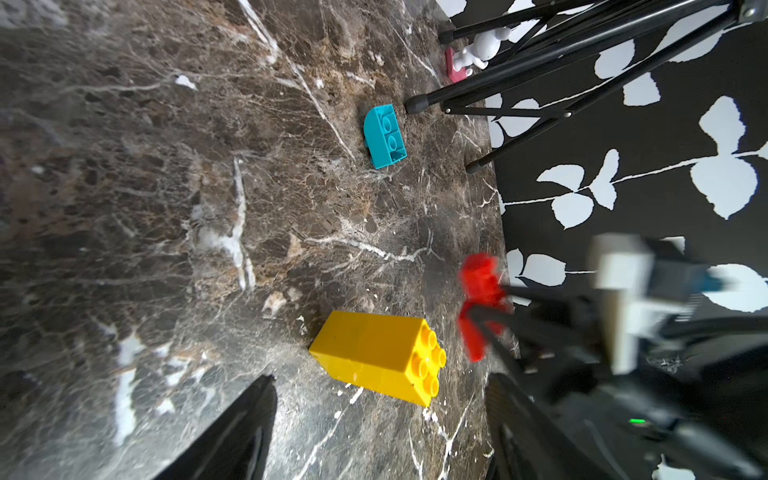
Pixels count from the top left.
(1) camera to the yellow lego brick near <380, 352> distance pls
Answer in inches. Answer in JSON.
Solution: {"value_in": 5.9}
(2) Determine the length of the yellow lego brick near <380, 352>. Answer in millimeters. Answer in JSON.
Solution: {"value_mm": 82}
